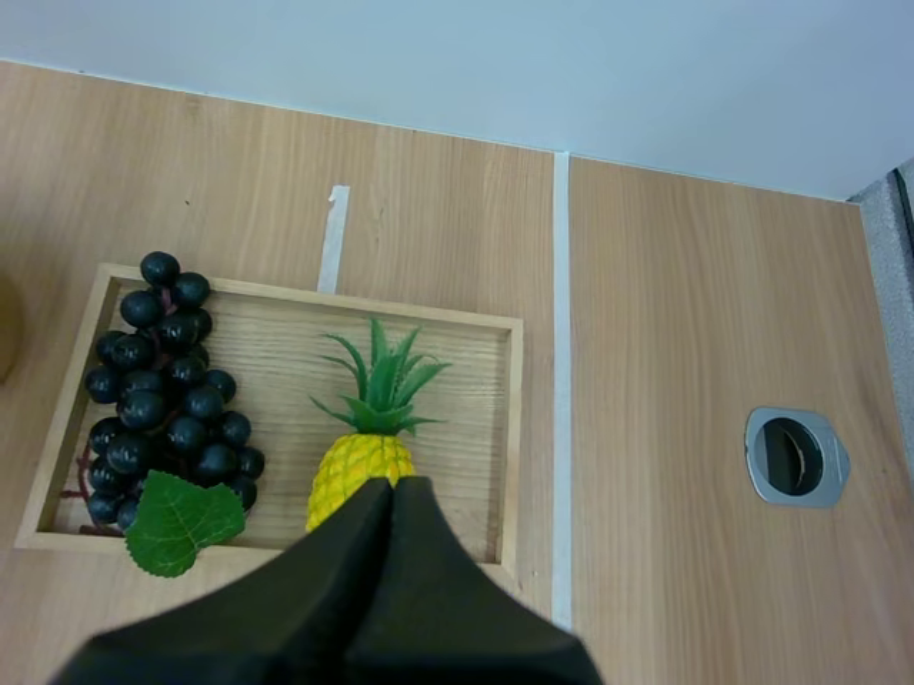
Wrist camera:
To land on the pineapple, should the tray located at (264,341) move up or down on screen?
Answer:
Down.
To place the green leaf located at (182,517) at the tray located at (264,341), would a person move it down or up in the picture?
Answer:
Up.
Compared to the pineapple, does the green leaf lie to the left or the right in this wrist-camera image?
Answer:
Left.
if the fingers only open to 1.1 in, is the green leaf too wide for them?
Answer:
Yes.
